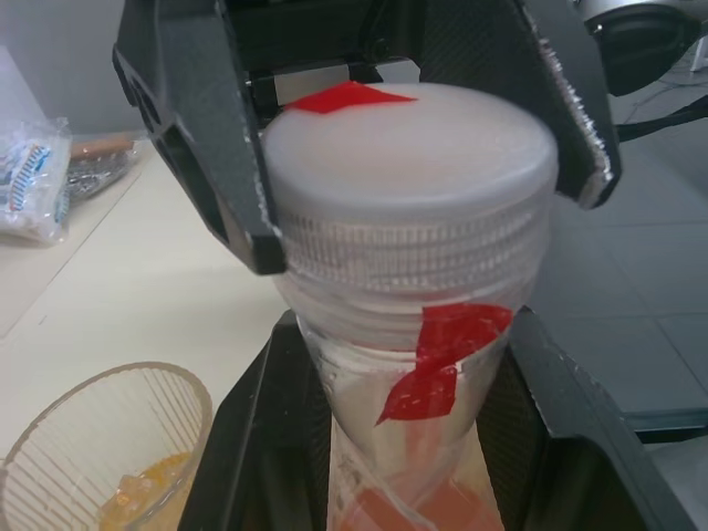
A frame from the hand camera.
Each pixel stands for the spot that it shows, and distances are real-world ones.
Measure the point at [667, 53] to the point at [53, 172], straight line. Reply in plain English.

That's roughly 0.519 metres.

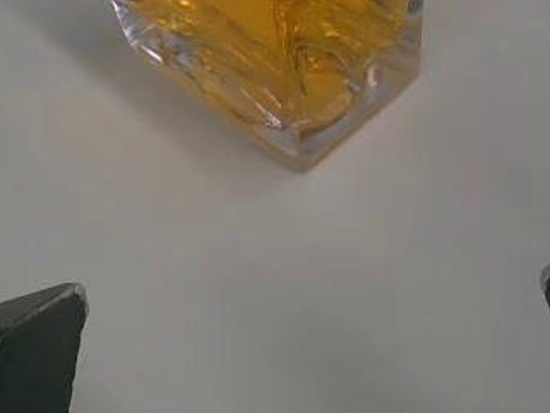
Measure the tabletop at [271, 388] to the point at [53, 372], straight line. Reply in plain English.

That's roughly 0.081 metres.

